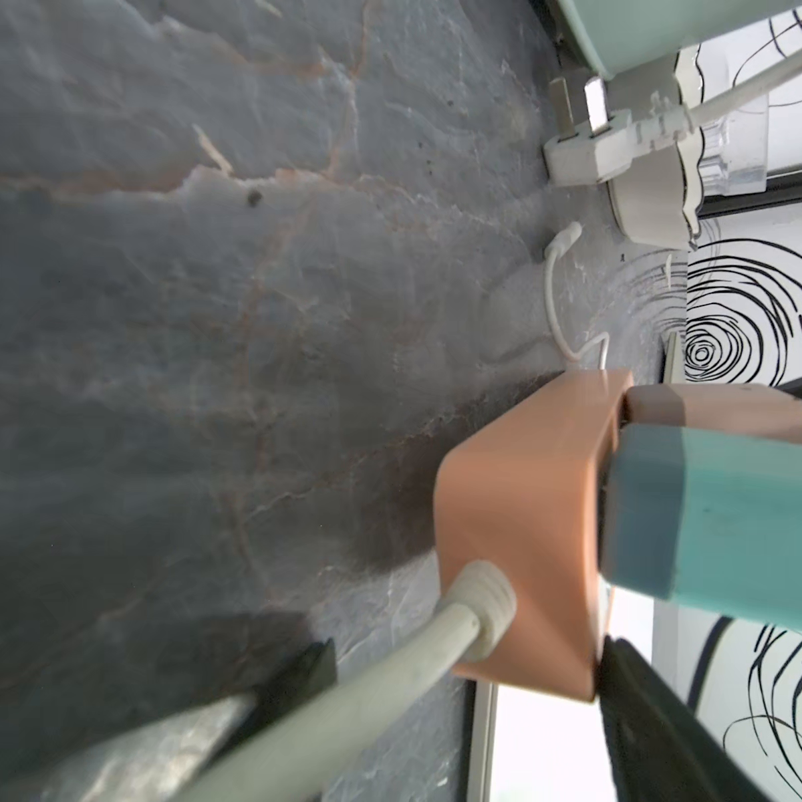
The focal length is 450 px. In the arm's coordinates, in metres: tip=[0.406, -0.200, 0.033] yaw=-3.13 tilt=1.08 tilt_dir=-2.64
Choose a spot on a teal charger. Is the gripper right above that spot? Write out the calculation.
Teal charger: pixel (748, 526)
Going straight down, the gripper lands at: (463, 660)
Offset right in the picture ≈ 0.015 m
Offset up in the picture ≈ 0.030 m
Picture right, in the arm's axes = (cos(yaw), sin(yaw)) = (cos(-3.13), sin(-3.13)) = (-1.000, -0.012)
Picture up, in the arm's axes = (-sin(yaw), cos(yaw)) = (0.012, -1.000)
Move = offset right · picture right + offset up · picture up = 0.015 · (-1.000, -0.012) + 0.030 · (0.012, -1.000) = (-0.015, -0.030) m
New position = tip + move = (0.406, -0.200) + (-0.015, -0.030) = (0.391, -0.230) m
Length of the move = √((-0.015)² + (-0.030)²) = 0.034 m
Lined up (within 0.02 m)? 0.034 ≥ 0.02, so no
